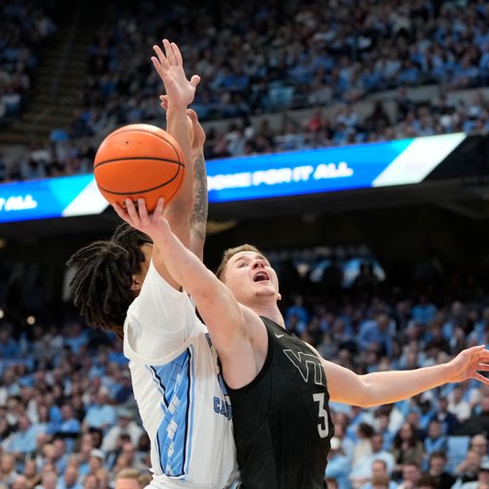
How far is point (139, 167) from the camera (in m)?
3.701
